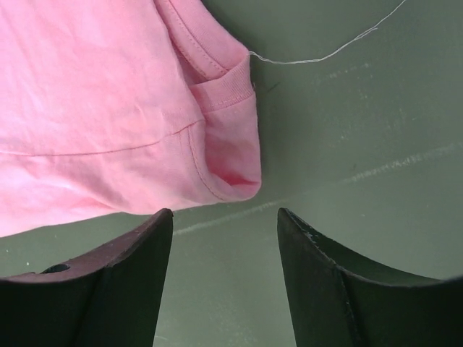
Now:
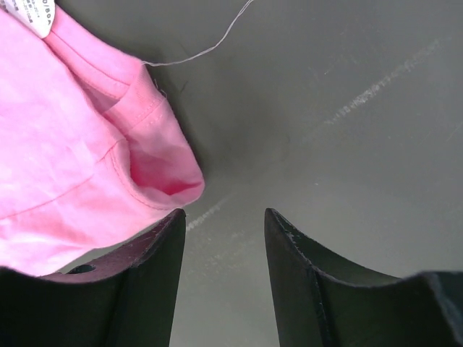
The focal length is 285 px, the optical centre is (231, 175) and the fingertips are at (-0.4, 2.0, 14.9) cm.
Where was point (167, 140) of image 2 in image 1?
[243, 134]
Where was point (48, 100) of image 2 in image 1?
[132, 55]
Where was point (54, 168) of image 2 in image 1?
[112, 123]
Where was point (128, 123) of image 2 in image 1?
[210, 105]
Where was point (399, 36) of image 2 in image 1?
out of view
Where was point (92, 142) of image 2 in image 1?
[170, 113]
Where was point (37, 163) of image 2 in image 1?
[95, 112]
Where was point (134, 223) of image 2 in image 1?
[182, 201]
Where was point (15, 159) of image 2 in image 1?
[72, 101]
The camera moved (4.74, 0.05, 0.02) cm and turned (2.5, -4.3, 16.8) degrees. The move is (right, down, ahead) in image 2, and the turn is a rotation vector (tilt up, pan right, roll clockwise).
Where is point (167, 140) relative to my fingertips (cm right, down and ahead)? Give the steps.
Same point in image 1: (243, 134)
Lens distortion: small
Without the rotation = (243, 134) rotated by (-2.5, 4.3, -16.8) degrees = (254, 141)
Disparity in x = 254 − 167 = 87 px
Pixels from centre = 254 − 231 = 23 px
Depth = (focal length × move right − pixels from centre × move ahead) / disparity = (285 × 4.74 − 23 × 0.02) / 87 = (1350.9 − 0.46) / 87 = 1350.44 / 87 = 15.5 cm
Right of the camera = (x − centre x) × depth / focal length = (167 − 231) × 15.5 / 285 = -3.5 cm
Down from the camera = (y − centre y) × depth / focal length = (140 − 175) × 15.5 / 285 = -1.9 cm
Offset = (right, down, depth) − fingertips = (-3.5, -1.9, 15.5) − (-0.4, 2.0, 14.9) = (-3.1, -3.9, 0.6) cm
Between the fingers? no
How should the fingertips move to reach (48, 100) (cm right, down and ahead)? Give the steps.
Same point in image 1: (132, 55)
Lens distortion: small
Without the rotation = (132, 55) rotated by (-2.5, 4.3, -16.8) degrees = (129, 101)
Disparity in x = 129 − 48 = 81 px
Pixels from centre = 129 − 231 = -102 px
Depth = (focal length × move right − pixels from centre × move ahead) / disparity = (285 × 4.74 − (-102) × 0.02) / 81 = (1350.9 − (-2.04)) / 81 = 1352.94 / 81 = 16.7 cm
Right of the camera ≈ -10.9 cm
Down from the camera ≈ -4.5 cm
Offset = (right, down, depth) − fingertips = (-10.9, -4.5, 16.7) − (-0.4, 2.0, 14.9) = (-10.5, -6.5, 1.8) cm
Between the fingers? no
